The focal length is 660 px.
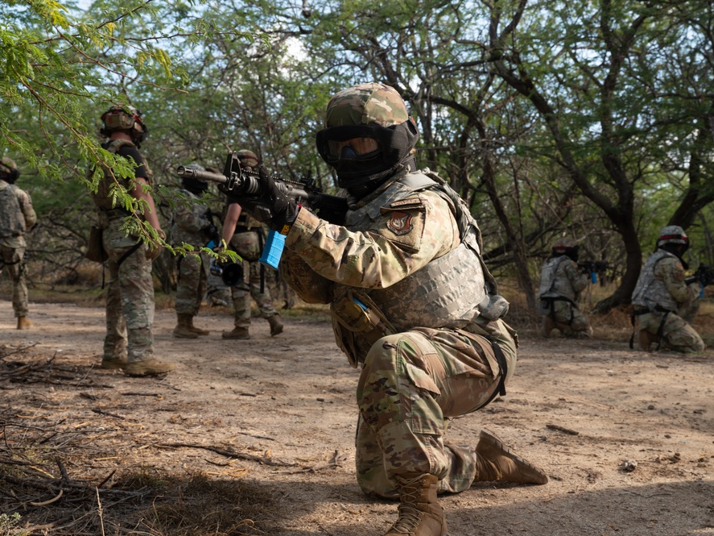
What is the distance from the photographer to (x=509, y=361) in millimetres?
2909

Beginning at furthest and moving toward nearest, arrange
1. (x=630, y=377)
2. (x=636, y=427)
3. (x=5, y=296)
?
(x=5, y=296)
(x=630, y=377)
(x=636, y=427)

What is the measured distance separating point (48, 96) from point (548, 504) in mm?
2671

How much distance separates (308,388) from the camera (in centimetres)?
525

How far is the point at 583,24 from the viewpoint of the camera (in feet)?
27.3

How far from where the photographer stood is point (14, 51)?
215 cm

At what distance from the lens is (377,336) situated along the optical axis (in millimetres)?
2859

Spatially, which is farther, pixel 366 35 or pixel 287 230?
pixel 366 35

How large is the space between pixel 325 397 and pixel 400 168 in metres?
2.50

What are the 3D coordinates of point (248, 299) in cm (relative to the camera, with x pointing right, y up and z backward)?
(-131, -38, -798)

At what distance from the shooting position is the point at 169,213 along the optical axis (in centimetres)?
1235

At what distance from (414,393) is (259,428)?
5.83 ft

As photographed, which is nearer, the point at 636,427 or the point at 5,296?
the point at 636,427

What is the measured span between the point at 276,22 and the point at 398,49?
2130 mm

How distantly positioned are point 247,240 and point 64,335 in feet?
7.99

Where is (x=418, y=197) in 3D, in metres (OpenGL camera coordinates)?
(0.25, 0.28, -2.64)

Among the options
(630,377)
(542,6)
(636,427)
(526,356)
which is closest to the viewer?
(636,427)

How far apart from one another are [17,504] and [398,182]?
1965 mm

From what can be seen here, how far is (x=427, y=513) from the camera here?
245 centimetres

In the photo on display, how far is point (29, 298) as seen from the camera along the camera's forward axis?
14.0 meters

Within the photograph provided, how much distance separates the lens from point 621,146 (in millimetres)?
8346

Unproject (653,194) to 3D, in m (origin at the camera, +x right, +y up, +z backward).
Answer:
(6.80, 1.68, -15.09)

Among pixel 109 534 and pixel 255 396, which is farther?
pixel 255 396
